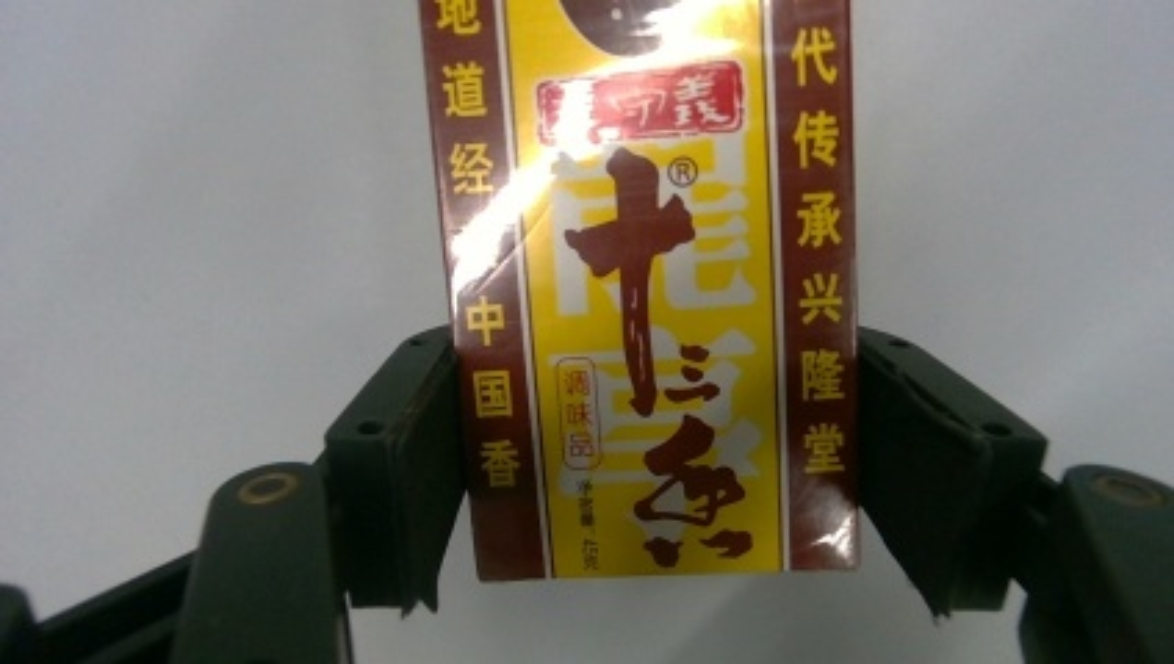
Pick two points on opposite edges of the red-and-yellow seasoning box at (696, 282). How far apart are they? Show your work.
Physical size ≈ 5.1 cm
Opposite edges: (449, 290), (853, 278)
Apparent size = √((853 - 449)² + (290 - 278)²) = 404 px
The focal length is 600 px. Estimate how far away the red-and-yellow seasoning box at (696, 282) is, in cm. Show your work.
Depth = focal length × physical size / apparent size = 600 × 5.1 / 404 = 7.6 cm
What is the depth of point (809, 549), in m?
0.079
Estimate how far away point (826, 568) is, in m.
0.080
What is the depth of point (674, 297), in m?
0.075
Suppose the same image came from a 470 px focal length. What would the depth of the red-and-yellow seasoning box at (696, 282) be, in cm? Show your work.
Depth = focal length × physical size / apparent size = 470 × 5.1 / 404 = 5.9 cm
